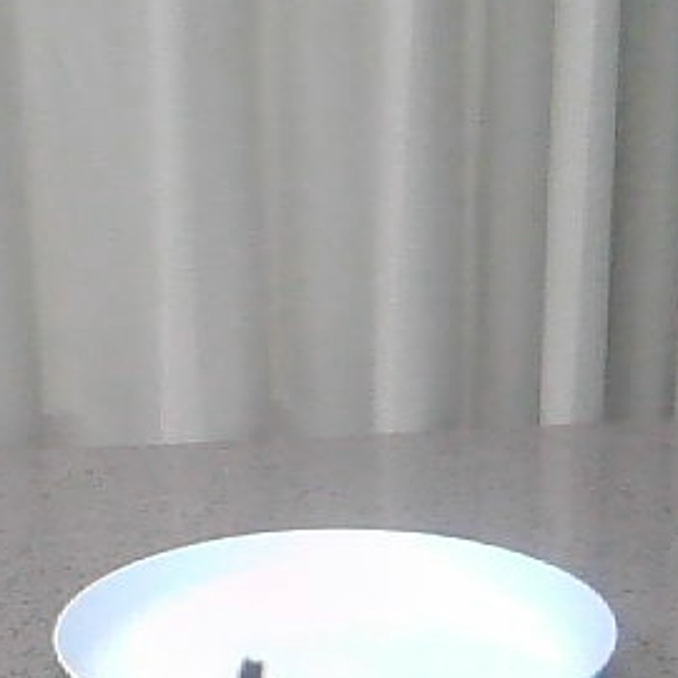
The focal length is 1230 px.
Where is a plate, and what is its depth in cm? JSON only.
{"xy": [335, 651], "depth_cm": 43.6}
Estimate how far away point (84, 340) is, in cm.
76.4
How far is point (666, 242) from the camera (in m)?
0.76
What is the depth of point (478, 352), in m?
0.77
